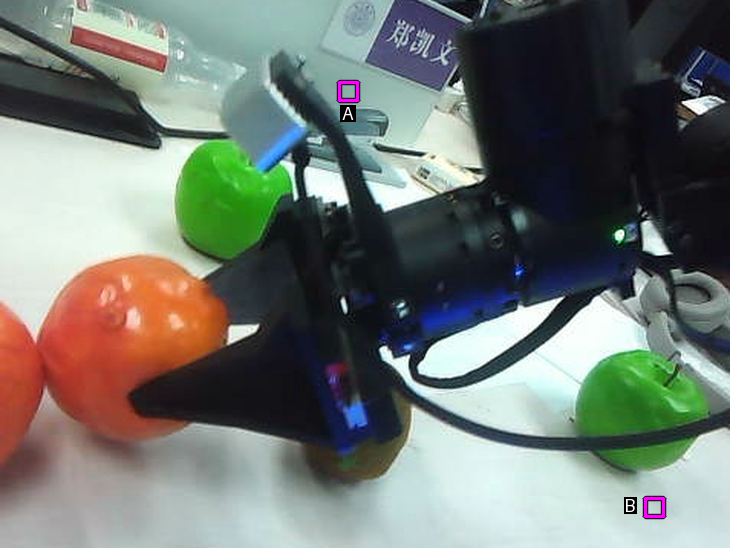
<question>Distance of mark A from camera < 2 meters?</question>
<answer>Yes</answer>
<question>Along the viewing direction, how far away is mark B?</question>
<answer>~0.482 meters</answer>
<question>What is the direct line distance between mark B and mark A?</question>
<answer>~0.526 meters</answer>
